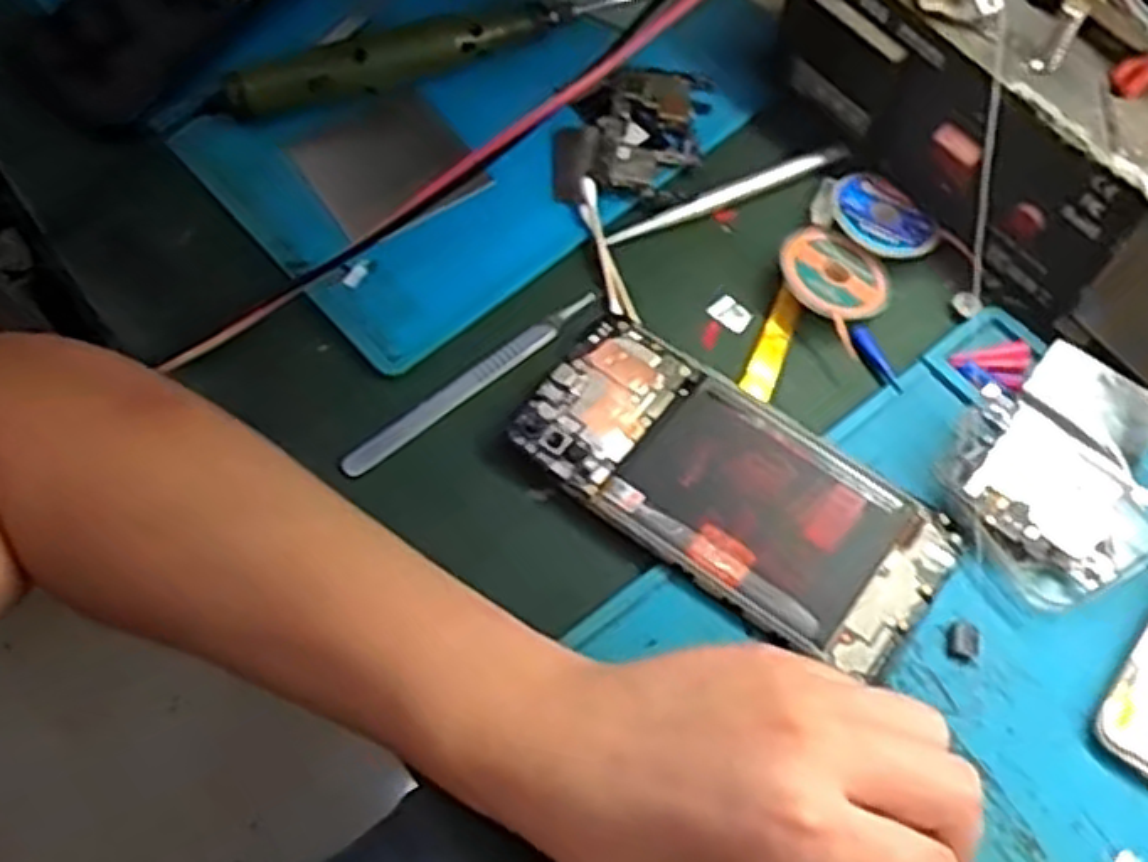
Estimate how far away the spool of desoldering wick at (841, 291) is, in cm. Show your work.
Edges: (791, 233), (873, 317)
Physical span across the view ≈ 4.7 cm
Span in pixels = √((873 - 791)² + (317 - 233)²) = 117 px
Focal length ≈ 1050 px
Distance from the camera = focal length · physical span / span in pixels = 1050 · 4.7 / 117 = 42.2 cm
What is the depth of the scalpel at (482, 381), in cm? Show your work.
Edges: (343, 473), (596, 296)
Physical span across the view ≈ 12.2 cm
Span in pixels = √((596 - 343)² + (473 - 296)²) = 309 px
Distance from the camera = focal length · physical span / span in pixels = 1050 · 12.2 / 309 = 41.5 cm
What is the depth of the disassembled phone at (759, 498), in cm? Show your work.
Edges: (548, 373), (921, 617)
Physical span across the view ≈ 16.1 cm
Span in pixels = √((921 - 548)² + (617 - 373)²) = 446 px
Distance from the camera = focal length · physical span / span in pixels = 1050 · 16.1 / 446 = 37.9 cm
